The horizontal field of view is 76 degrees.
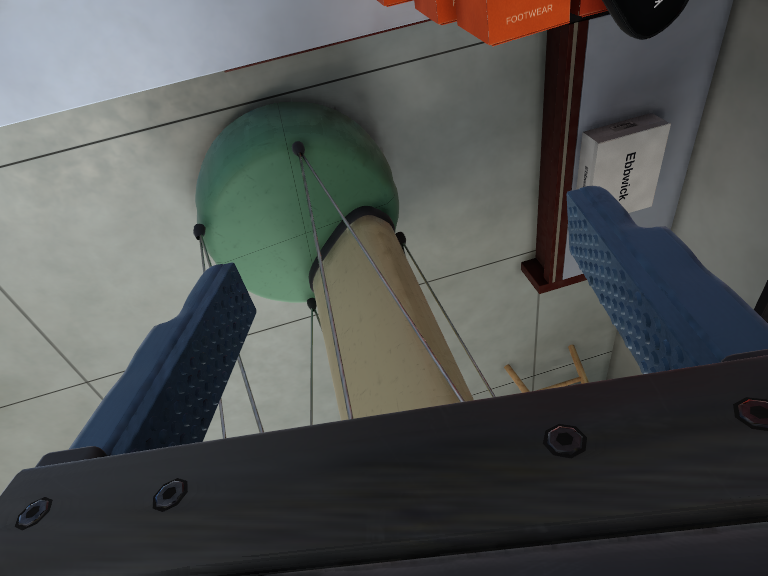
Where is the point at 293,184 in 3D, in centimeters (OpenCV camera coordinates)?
(-21.4, -24.4, 116.6)

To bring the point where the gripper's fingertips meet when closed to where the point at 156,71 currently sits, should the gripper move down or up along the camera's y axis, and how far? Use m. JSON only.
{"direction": "up", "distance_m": 0.433}

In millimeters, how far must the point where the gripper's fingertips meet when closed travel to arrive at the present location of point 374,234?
1014

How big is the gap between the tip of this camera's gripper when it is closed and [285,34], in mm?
1036

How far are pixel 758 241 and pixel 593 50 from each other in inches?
27.53

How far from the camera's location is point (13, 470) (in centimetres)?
185.1

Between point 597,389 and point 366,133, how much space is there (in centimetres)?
131.7

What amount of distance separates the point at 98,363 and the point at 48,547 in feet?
5.986

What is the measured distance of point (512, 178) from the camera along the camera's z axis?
157.2cm

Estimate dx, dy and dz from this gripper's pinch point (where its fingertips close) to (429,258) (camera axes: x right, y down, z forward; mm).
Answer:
(152, -91, 1544)

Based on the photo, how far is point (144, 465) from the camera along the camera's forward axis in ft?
0.231

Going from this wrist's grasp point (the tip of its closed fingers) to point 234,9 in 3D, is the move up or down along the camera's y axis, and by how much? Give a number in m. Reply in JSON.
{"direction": "up", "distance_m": 0.541}

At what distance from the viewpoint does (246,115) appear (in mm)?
1213

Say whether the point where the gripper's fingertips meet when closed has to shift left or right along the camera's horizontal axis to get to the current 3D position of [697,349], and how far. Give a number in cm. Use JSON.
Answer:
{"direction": "right", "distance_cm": 4.7}

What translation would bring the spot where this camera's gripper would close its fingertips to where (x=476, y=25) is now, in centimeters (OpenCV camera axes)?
(11.0, -31.5, 45.9)

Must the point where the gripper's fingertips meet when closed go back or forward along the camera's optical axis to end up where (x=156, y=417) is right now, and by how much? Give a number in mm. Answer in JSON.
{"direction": "back", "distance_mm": 49}

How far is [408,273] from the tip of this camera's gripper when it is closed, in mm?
926

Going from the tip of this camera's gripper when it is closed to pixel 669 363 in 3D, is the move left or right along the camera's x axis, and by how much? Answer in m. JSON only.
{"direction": "right", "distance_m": 0.047}

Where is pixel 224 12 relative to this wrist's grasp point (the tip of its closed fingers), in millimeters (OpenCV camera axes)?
(-320, -534, 823)

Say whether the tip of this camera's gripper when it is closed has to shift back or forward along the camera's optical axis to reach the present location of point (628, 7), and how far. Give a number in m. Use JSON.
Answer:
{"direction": "forward", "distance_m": 0.431}
